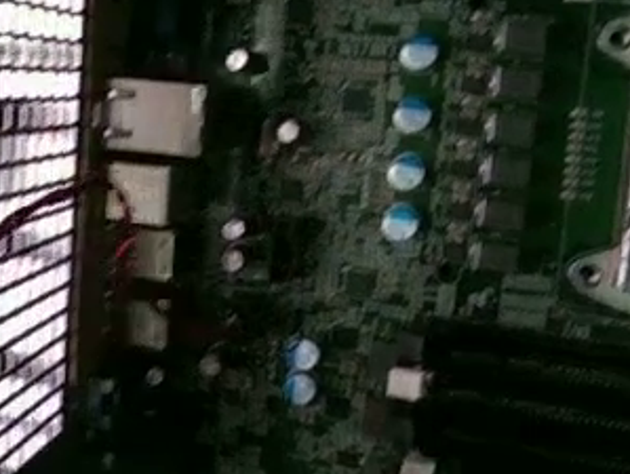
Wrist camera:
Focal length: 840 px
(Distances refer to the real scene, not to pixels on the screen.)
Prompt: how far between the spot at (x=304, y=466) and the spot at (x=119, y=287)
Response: About 69 mm

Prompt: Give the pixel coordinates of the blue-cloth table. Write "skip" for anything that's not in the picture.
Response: skip

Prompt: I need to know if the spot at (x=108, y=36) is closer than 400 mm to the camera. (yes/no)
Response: Yes

